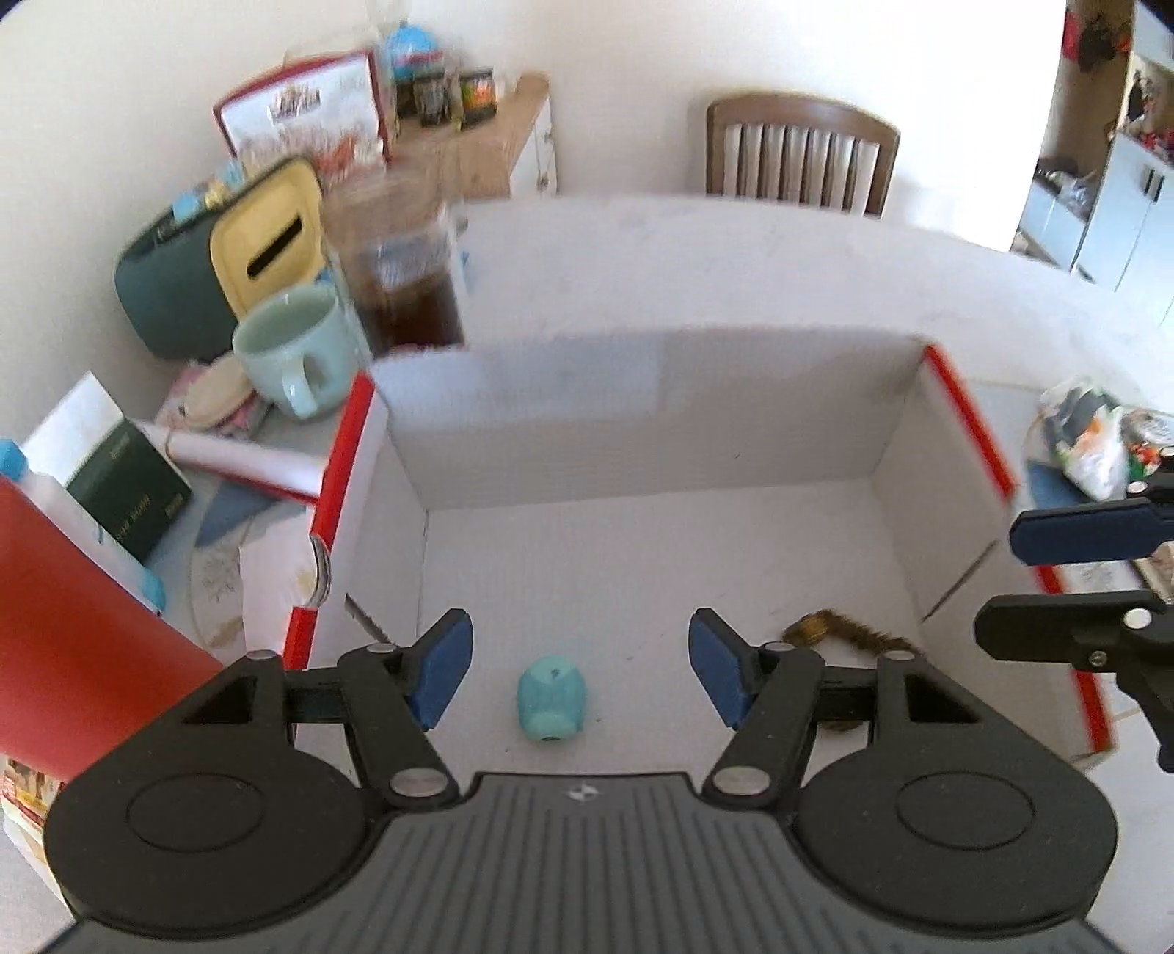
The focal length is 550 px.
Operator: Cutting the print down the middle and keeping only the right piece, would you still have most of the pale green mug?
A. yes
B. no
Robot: B
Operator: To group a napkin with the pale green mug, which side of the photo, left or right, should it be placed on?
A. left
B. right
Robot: A
